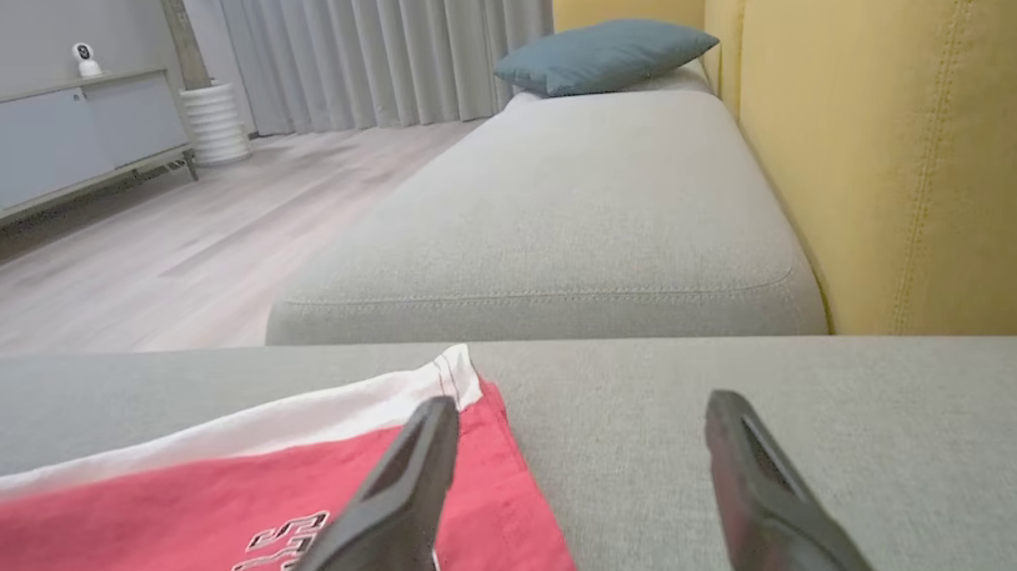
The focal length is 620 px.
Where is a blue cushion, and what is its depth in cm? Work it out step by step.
Location: (604, 56)
Edge pixels: (504, 80), (708, 33)
Size in pixels = √((708 - 504)² + (80 - 33)²) = 209 px
True size ≈ 55.4 cm
Distance = focal length · true size / size in pixels = 620 · 55.4 / 209 = 164.3 cm
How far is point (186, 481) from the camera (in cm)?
22.5
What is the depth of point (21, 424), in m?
0.365
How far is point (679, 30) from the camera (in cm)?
157.9
